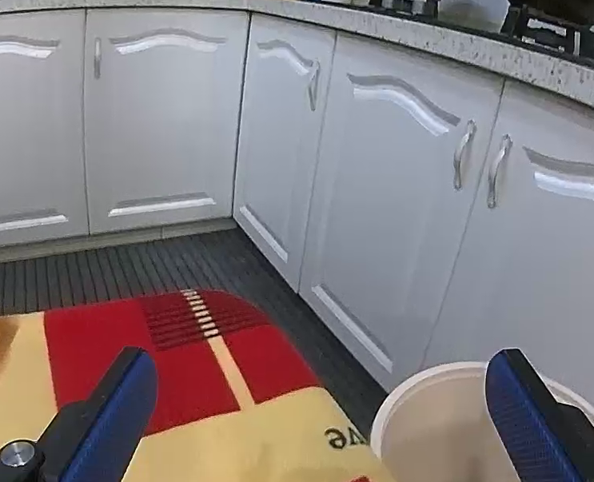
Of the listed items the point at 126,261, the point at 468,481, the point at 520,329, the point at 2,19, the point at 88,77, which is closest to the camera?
the point at 468,481

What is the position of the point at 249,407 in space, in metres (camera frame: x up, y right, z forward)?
(-0.114, -0.034, 0.324)

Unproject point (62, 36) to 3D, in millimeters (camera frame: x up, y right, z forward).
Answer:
(519, -607, 1083)

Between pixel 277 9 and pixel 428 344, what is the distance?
2.801 feet

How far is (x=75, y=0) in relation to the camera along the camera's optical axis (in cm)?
104.4

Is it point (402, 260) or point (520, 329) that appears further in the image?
point (402, 260)

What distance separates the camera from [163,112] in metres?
1.32

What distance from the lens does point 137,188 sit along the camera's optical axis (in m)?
1.40

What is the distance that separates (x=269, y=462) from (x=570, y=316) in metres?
0.48

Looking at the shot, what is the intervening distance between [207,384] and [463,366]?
0.28 m

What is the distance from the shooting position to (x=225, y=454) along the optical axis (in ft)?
0.94

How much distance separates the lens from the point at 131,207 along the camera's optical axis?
1.42 meters

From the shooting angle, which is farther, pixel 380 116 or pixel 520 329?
pixel 380 116

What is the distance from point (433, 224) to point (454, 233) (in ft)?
0.16

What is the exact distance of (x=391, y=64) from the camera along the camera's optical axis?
0.82 metres

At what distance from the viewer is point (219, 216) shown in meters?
1.56

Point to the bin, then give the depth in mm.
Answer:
[408, 414], 463 mm

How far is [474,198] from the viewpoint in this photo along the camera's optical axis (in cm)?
70.4
